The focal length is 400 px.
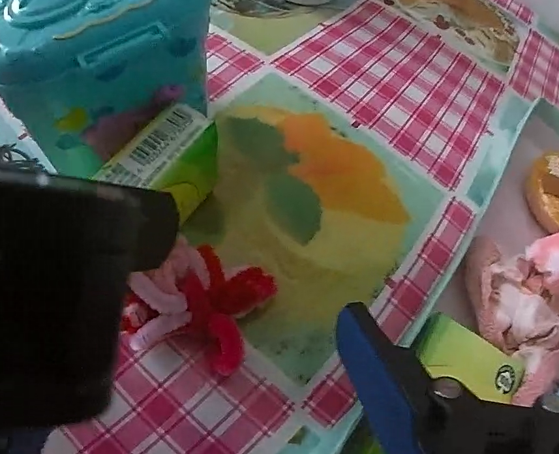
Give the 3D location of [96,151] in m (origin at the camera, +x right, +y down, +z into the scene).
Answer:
(-0.065, -0.027, 0.131)

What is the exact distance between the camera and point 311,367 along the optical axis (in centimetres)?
14.3

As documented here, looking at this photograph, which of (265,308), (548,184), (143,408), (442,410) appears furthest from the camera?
(548,184)

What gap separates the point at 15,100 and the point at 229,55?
13.7 cm

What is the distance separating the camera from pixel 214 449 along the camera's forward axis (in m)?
0.123

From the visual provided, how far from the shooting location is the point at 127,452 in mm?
116

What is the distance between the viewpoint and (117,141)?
13.4cm

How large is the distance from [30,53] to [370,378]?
0.124 meters

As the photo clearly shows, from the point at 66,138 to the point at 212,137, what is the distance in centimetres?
5.0

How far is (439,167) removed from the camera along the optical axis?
0.193 meters

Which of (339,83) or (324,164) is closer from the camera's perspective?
(324,164)

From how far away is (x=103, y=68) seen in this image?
98mm

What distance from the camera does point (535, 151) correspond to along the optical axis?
20.8 cm

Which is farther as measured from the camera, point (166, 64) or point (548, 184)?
point (548, 184)

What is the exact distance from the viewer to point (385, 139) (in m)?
0.196

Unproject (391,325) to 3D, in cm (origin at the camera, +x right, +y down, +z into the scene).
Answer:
(4.5, 3.9, 15.3)

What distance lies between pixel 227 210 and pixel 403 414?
0.113 m

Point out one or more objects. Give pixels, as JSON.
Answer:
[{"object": "pale green shallow tray", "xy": [515, 156]}]
